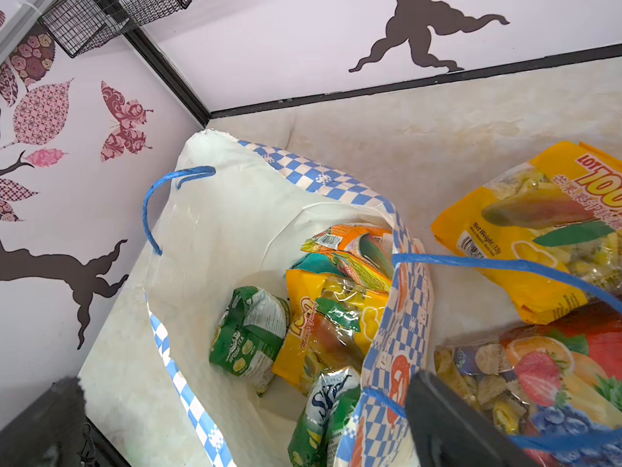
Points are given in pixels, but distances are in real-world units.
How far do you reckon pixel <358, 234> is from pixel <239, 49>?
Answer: 536 mm
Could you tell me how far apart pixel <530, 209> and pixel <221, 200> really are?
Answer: 328 mm
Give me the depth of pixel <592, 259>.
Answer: 350 mm
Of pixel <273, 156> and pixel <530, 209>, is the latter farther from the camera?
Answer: Yep
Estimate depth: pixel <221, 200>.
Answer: 402 mm
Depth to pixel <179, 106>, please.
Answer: 863 mm
